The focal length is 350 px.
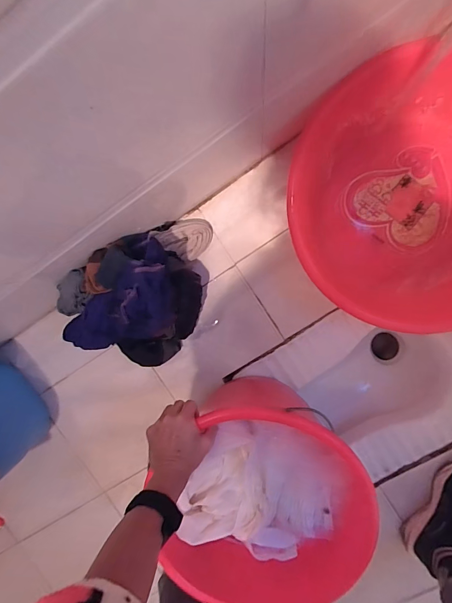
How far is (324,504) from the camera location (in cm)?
58.9

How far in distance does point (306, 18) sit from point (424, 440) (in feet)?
2.833

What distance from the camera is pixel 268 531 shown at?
63.1 cm

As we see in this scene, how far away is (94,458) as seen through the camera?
0.991 metres

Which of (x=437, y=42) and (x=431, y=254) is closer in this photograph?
(x=437, y=42)

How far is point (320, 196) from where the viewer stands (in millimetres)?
731

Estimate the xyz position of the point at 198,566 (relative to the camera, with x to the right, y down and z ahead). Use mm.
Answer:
(-45, 430, 556)

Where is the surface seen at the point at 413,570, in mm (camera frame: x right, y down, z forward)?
(481, 691, 883)

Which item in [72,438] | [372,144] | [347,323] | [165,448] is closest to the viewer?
[165,448]

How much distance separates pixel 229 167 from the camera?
85.0cm

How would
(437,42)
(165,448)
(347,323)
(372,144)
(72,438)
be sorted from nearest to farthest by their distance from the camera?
(165,448)
(437,42)
(372,144)
(347,323)
(72,438)

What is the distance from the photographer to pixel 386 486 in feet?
2.881

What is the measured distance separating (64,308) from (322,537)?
0.633 m

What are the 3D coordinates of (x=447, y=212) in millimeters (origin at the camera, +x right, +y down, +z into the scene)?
(468, -188, 743)

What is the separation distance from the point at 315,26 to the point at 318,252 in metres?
0.409

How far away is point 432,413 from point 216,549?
57.9cm

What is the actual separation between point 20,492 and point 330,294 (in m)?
0.980

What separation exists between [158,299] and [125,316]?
72 millimetres

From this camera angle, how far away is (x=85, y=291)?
0.651 metres

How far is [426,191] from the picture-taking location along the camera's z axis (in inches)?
29.24

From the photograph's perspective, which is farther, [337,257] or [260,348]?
[260,348]

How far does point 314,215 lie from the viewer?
2.403 feet

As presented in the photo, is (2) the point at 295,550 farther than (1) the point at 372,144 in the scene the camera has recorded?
No
